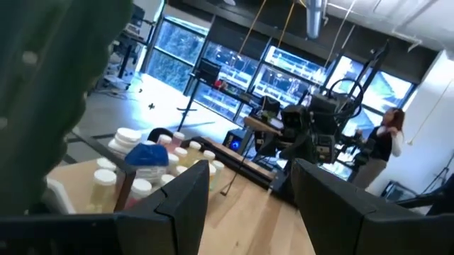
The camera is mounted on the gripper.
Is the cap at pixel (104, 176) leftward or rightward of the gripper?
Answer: Left.
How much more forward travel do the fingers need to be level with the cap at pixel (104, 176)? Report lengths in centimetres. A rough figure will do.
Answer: 15 cm.
